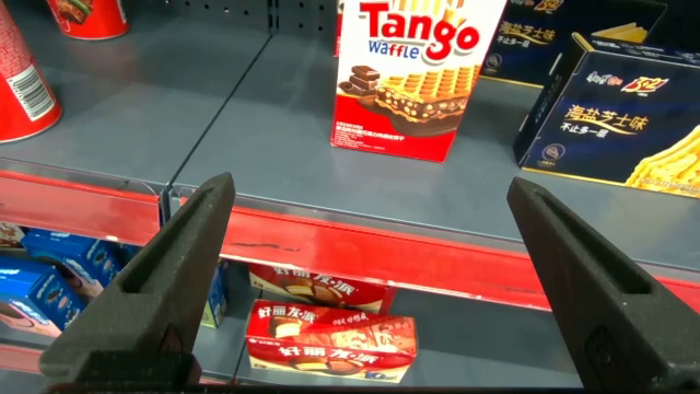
How big is the red biscuit box at x=328, y=335 along its longest side? Answer: 24 cm
What distance separates the red biscuit box at x=328, y=335 from the waffle box at x=410, y=76? Answer: 39 cm
